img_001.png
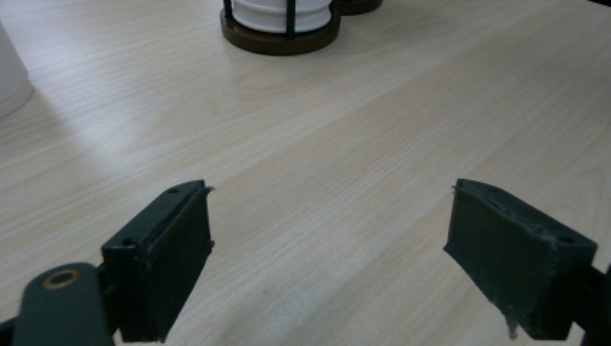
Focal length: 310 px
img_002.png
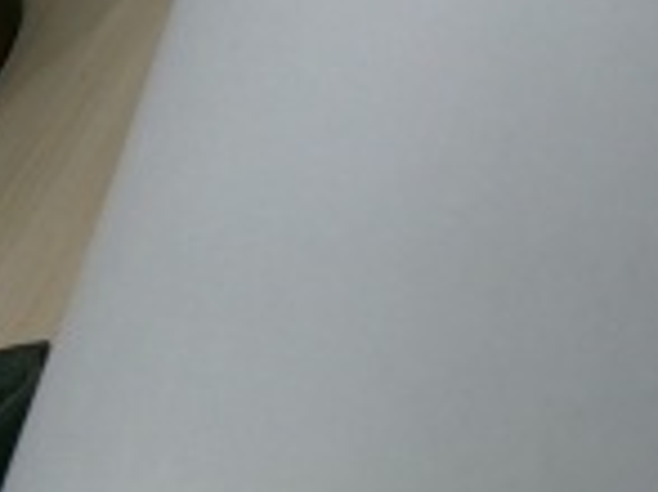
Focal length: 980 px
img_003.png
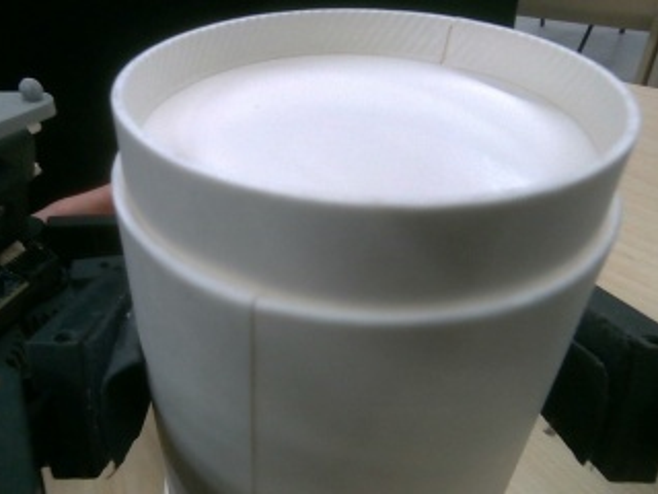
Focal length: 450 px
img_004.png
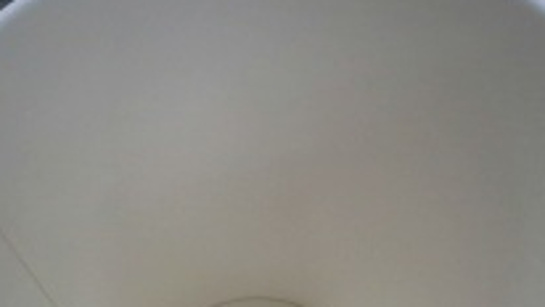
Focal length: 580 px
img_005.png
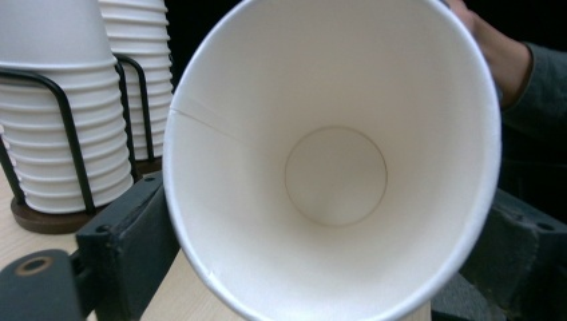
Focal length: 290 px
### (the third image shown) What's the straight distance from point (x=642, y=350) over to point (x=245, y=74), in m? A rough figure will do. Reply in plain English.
About 0.08 metres, straight-line.

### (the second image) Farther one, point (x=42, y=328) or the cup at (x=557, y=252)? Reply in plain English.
Point (x=42, y=328), it's more distant.

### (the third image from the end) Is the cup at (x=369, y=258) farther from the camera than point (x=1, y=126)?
No.

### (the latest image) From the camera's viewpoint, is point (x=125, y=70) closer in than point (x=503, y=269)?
No.

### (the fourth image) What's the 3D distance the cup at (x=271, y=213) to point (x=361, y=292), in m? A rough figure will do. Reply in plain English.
Best guess: 0.03 metres.

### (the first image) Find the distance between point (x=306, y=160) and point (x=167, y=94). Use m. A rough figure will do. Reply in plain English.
0.11 metres or so.

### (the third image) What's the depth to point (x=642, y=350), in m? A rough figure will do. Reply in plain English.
Depth: 0.07 metres.

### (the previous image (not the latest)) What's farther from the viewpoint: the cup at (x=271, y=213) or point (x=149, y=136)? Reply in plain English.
The cup at (x=271, y=213) is deeper.

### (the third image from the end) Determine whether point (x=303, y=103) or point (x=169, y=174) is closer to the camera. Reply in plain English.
That's point (x=169, y=174).

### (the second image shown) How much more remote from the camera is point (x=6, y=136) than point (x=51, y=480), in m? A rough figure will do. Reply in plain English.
Point (x=6, y=136) is 0.19 metres farther back.

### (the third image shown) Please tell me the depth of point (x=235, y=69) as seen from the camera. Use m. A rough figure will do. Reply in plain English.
Maybe 0.08 metres.

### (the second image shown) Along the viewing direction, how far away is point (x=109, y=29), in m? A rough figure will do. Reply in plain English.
That's 0.27 metres.

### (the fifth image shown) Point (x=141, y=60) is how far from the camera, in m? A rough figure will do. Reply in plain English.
Estimated at 0.29 metres.

